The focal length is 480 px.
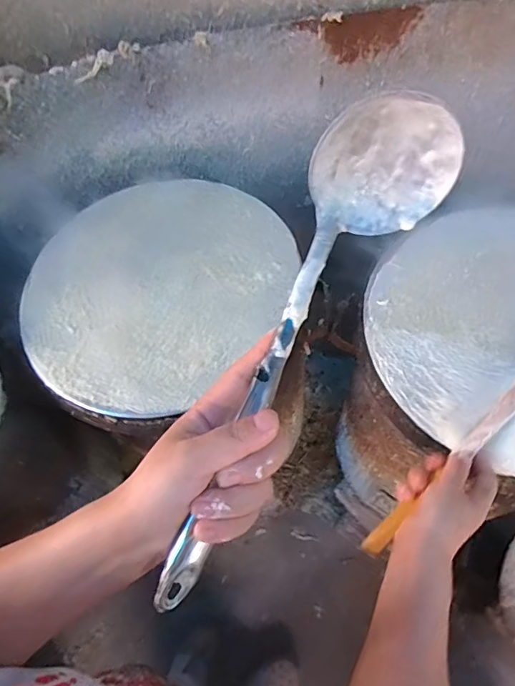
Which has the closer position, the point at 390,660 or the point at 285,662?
the point at 390,660

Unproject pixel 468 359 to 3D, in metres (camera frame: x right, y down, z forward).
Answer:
(0.250, 0.020, 0.569)

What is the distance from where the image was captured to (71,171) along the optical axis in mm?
786

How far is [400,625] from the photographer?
0.39 meters

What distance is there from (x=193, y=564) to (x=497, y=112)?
2.914 feet

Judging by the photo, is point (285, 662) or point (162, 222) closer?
point (162, 222)

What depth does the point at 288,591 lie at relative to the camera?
127.1 centimetres

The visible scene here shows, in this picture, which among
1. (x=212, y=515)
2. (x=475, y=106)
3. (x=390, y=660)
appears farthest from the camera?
(x=475, y=106)

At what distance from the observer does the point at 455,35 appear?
72.9 cm

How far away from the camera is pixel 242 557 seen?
4.350 ft

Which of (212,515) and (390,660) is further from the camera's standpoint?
(390,660)

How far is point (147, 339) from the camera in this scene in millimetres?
601

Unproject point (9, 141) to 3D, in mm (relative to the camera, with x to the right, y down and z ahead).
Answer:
(-361, -293, 701)

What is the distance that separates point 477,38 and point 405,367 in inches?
21.37

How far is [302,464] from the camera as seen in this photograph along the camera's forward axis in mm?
1407

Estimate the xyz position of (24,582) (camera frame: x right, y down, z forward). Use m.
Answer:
(-0.140, 0.144, 0.289)

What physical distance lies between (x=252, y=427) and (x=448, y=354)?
383 mm

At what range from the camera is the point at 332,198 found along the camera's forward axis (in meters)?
0.32

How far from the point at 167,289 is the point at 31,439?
0.26m

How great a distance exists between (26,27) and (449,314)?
832 mm

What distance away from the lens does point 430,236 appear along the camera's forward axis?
2.122 ft

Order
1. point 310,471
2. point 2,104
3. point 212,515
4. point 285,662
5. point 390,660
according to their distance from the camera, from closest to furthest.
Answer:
1. point 212,515
2. point 390,660
3. point 2,104
4. point 285,662
5. point 310,471

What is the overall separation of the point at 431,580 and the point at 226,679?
40.51 inches
